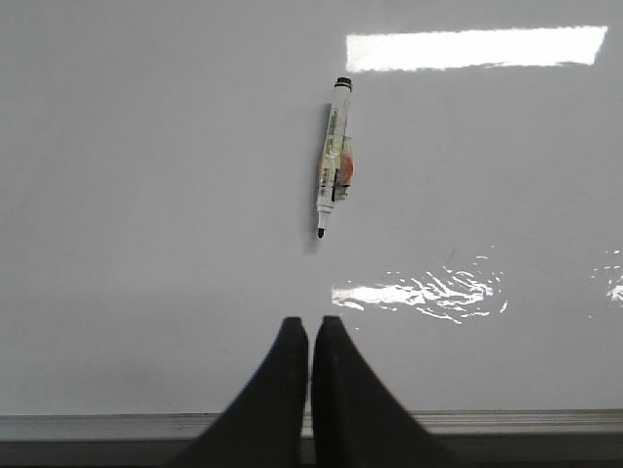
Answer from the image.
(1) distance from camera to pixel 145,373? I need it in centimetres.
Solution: 38.6 cm from the camera.
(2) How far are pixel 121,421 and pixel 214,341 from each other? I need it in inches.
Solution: I'd say 3.6 in.
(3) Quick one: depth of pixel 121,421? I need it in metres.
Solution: The camera is 0.380 m from pixel 121,421.
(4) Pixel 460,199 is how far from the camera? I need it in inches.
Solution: Around 16.3 in.
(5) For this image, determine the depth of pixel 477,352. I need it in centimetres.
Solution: Maybe 39.7 cm.
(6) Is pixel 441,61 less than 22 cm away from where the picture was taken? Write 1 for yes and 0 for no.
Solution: 0
